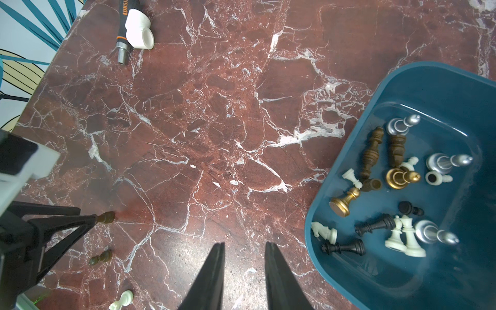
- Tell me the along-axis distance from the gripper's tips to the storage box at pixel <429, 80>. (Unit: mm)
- 155 millimeters.
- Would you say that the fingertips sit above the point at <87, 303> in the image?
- Yes.
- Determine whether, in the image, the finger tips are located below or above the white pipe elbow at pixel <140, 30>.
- Below.
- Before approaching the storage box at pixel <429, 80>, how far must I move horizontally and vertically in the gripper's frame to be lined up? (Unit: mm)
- Right: 216 millimeters and up: 67 millimeters.
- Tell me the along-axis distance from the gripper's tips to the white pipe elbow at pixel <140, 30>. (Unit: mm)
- 311 millimeters.
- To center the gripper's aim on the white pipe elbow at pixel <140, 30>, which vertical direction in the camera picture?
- Up.
